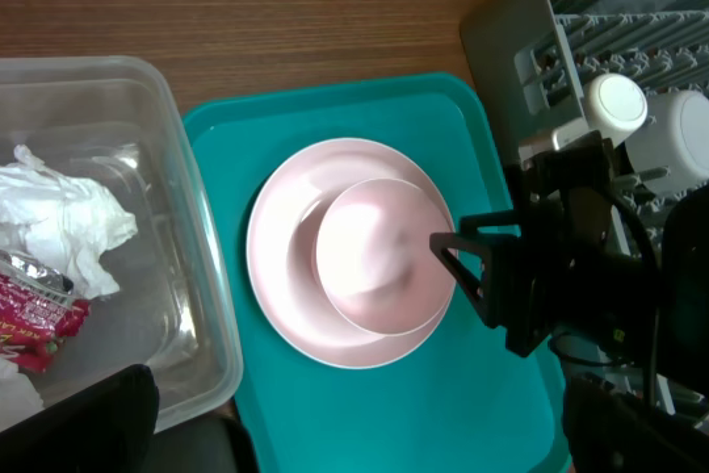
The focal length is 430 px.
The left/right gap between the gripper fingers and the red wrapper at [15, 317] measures 19.0 centimetres left.
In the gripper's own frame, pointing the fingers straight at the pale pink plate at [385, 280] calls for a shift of 2.0 centimetres right and 12.2 centimetres down.
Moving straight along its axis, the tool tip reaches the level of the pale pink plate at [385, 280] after 24.4 centimetres.
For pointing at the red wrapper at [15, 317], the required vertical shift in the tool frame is down.
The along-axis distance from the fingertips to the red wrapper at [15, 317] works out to 11.7 centimetres.
